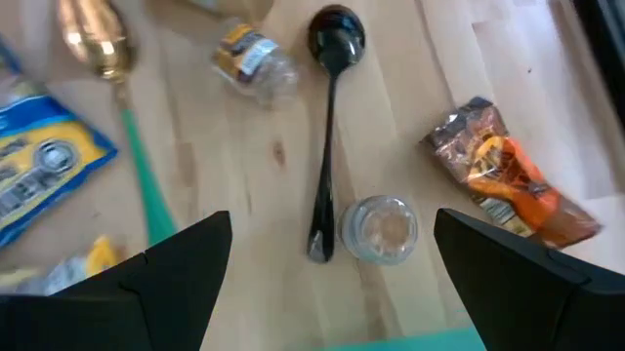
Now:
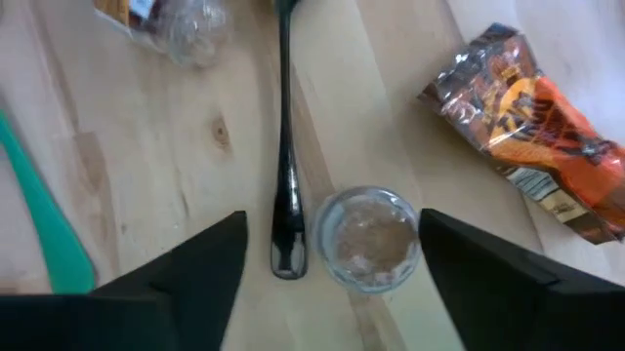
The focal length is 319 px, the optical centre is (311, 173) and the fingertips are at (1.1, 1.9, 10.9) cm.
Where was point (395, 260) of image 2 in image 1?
[400, 241]
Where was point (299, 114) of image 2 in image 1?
[335, 145]
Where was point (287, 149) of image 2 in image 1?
[326, 169]
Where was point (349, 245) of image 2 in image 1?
[372, 229]
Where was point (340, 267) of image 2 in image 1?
[366, 243]
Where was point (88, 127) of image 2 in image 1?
[188, 139]
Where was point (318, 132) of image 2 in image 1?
[349, 159]
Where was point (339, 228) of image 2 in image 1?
[366, 218]
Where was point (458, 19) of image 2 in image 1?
[452, 90]
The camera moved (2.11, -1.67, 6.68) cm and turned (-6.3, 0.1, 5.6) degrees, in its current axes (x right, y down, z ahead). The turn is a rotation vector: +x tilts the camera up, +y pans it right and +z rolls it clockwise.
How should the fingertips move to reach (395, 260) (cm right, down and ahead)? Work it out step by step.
Same point in image 1: (400, 241)
Lens distortion: small
Without the rotation = (400, 241) rotated by (6.3, -0.1, -5.6) degrees = (402, 196)
Disparity in y = 196 - 260 = -64 px
Pixels from centre = 196 - 173 = 23 px
Depth = (focal length * move down - pixels from centre * move ahead) / disparity = (319 * (-1.67) - 23 * 6.68) / (-64) = (-532.73 - 153.64) / (-64) = -686.37 / (-64) = 10.7 cm
Right of the camera = (x - centre x) * depth / focal length = (395 - 311) * 10.7 / 319 = 2.8 cm
Down from the camera = (y - centre y) * depth / focal length = (260 - 173) * 10.7 / 319 = 2.9 cm
From the fingertips = (right, down, depth) - fingertips = (2.8, 2.9, 10.7) - (1.1, 1.9, 10.9) = (1.7, 1.0, -0.2) cm
Between the fingers? yes
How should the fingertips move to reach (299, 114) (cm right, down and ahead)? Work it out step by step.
Same point in image 1: (335, 145)
Lens distortion: small
Without the rotation = (335, 145) rotated by (6.3, -0.1, -5.6) degrees = (330, 107)
Disparity in x = 330 - 299 = 31 px
Pixels from centre = 330 - 311 = 19 px
Depth = (focal length * move right - pixels from centre * move ahead) / disparity = (319 * 2.11 - 19 * 6.68) / 31 = (673.09 - 126.92) / 31 = 546.17 / 31 = 17.6 cm
Right of the camera = (x - centre x) * depth / focal length = (299 - 311) * 17.6 / 319 = -0.7 cm
Down from the camera = (y - centre y) * depth / focal length = (114 - 173) * 17.6 / 319 = -3.3 cm
From the fingertips = (right, down, depth) - fingertips = (-0.7, -3.3, 17.6) - (1.1, 1.9, 10.9) = (-1.8, -5.2, 6.7) cm
Between the fingers? no
